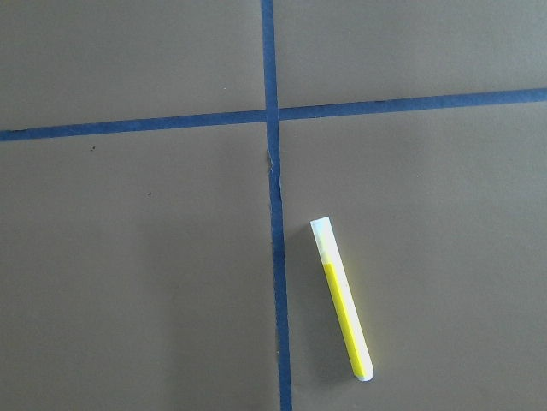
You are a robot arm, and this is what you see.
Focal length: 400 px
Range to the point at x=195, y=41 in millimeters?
339
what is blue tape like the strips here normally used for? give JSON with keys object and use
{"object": "blue tape", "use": "masking or marking off areas"}
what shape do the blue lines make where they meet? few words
a cross
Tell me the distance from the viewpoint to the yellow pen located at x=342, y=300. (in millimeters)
316
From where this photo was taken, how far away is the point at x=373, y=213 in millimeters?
324
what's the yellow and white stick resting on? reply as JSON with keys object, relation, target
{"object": "yellow and white stick", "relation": "on", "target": "gray surface"}
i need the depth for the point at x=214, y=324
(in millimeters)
337
